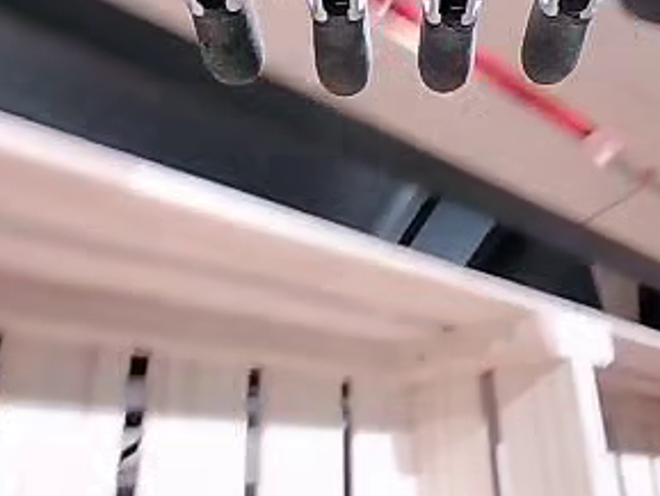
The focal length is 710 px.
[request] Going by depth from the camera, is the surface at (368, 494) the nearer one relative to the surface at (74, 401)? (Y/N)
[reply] N.
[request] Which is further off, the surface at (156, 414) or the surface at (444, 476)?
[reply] surface at (444, 476)
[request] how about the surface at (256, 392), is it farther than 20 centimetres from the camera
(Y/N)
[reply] Y.
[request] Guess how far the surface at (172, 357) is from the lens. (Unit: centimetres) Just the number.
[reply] 43.2
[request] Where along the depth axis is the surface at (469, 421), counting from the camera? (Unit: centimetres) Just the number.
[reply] 48.0
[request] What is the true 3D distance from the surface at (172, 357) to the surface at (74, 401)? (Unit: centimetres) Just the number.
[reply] 5.9
